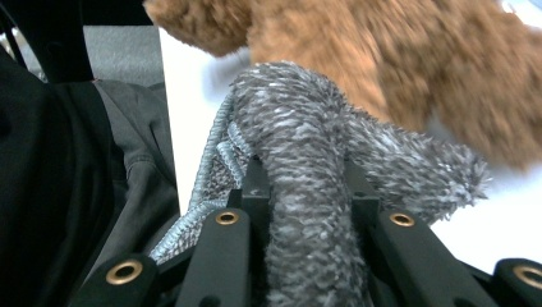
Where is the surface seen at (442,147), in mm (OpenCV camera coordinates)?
(66, -2, 106)

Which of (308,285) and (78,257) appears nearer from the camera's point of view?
(308,285)

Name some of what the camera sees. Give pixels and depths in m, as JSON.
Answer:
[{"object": "bear", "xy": [396, 51], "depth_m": 0.154}]

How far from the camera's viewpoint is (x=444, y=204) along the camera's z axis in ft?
0.32

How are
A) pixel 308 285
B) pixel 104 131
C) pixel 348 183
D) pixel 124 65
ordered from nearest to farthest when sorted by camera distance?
pixel 308 285 < pixel 348 183 < pixel 104 131 < pixel 124 65

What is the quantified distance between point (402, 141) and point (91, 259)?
0.809ft

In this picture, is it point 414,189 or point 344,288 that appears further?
point 414,189

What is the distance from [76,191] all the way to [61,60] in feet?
0.96

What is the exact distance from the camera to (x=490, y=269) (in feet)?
0.45

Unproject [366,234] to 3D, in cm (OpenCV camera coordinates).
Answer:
(2.6, 2.2, 7.5)

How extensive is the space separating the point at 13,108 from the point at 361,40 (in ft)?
0.87

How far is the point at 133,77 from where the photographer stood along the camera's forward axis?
1275 mm

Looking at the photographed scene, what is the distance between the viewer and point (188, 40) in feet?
0.60

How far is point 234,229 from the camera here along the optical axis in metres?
0.07

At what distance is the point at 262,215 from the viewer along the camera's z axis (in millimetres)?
75

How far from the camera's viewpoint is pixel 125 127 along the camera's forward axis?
0.31m

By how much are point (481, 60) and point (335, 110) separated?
10.9 cm

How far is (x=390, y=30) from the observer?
0.15 m
